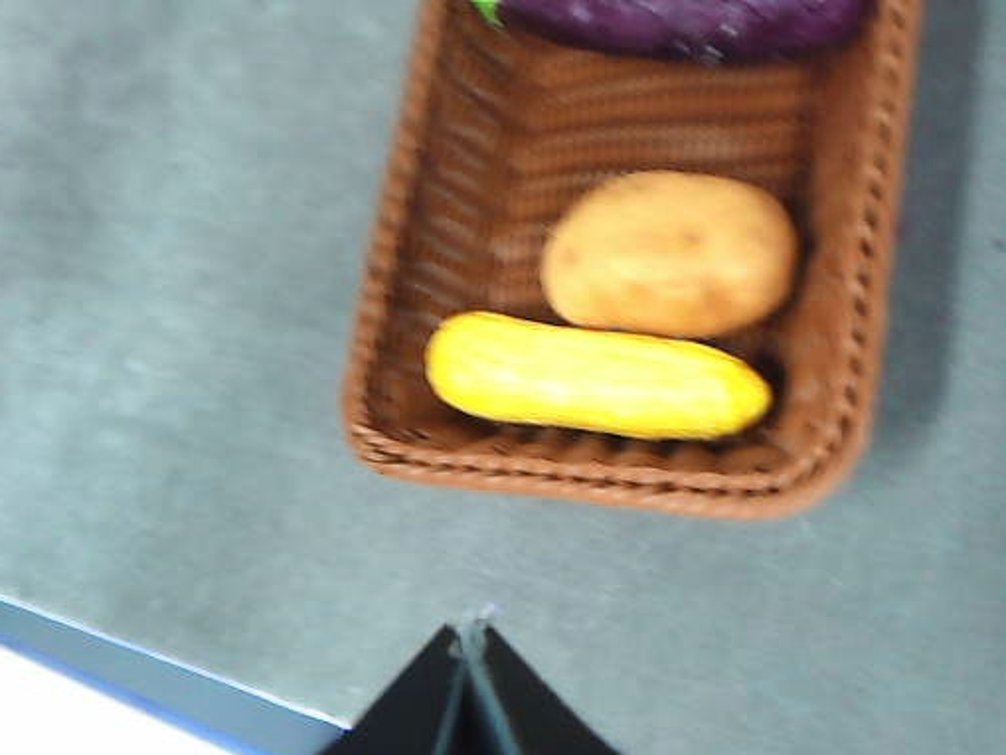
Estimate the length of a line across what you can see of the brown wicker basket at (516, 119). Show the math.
Actual size ~ 18.9 cm
Edge pixels: (380, 208), (890, 267)
Size in the image = sqrt((890 - 380)**2 + (267 - 208)**2) = 513 px
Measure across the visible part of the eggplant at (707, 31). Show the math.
Actual size ~ 12.0 cm
Edge pixels: (532, 31), (854, 31)
Size in the image = 854 - 532 = 322 px
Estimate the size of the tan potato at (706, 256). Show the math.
Actual size ~ 8.8 cm
Edge pixels: (548, 242), (796, 265)
Size in the image = sqrt((796 - 548)**2 + (265 - 242)**2) = 249 px
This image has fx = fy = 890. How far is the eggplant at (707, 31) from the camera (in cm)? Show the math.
Depth = focal length * actual size / size in the image = 890 * 12.0 / 322 = 33.2 cm
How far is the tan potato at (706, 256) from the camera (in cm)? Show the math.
Depth = focal length * actual size / size in the image = 890 * 8.8 / 249 = 31.5 cm
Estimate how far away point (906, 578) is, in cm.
32.3
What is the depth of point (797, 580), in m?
0.336
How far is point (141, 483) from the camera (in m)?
0.460
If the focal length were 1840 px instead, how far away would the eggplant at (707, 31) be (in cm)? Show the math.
Depth = focal length * actual size / size in the image = 1840 * 12.0 / 322 = 68.6 cm
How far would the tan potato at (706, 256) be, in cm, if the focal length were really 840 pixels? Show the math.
Depth = focal length * actual size / size in the image = 840 * 8.8 / 249 = 29.7 cm
